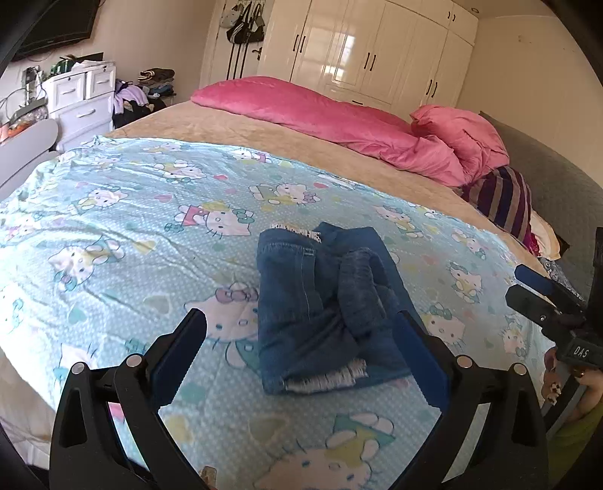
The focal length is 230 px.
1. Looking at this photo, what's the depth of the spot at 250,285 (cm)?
It's 25.9 centimeters away.
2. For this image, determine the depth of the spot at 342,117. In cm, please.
The depth is 84.3 centimeters.
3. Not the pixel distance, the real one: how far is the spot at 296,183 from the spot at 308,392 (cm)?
39.8 centimeters
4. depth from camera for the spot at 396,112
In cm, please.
Its depth is about 217.1 centimeters.
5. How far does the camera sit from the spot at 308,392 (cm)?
It's 17.9 centimeters away.
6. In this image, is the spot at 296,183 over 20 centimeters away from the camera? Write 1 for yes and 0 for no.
1
